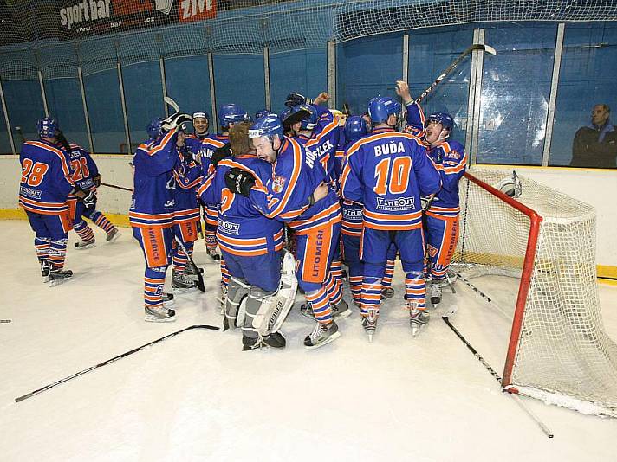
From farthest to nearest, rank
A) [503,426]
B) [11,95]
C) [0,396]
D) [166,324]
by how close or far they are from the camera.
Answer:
[11,95], [166,324], [0,396], [503,426]

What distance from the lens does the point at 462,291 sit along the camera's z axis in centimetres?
340

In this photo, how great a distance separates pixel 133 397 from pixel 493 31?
478 centimetres

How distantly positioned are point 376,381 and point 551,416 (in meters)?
0.86

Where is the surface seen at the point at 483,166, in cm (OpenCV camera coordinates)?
(170, -63, 390)

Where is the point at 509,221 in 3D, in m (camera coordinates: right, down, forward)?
(1.76, -0.08, 3.52)

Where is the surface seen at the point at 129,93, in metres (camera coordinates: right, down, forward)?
(-3.24, -2.49, 7.45)

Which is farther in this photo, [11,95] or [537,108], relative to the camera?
[11,95]

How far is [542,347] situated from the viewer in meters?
2.43

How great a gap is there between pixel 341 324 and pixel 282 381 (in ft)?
2.48

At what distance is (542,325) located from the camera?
249cm

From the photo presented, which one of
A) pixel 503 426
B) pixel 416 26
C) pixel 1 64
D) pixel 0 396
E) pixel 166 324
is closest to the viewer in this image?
pixel 503 426

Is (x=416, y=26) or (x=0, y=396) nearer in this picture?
(x=0, y=396)

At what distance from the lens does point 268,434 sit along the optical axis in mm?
1921

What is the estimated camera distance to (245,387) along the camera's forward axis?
2.27 m

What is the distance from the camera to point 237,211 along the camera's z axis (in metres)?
2.30

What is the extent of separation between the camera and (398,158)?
2.36 m

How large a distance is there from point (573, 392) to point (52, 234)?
4208 millimetres

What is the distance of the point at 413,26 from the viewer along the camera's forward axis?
4.12 m

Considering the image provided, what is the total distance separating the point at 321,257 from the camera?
249 cm

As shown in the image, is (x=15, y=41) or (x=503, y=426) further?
(x=15, y=41)

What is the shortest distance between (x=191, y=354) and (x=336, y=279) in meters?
1.13

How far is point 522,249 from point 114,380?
3180mm
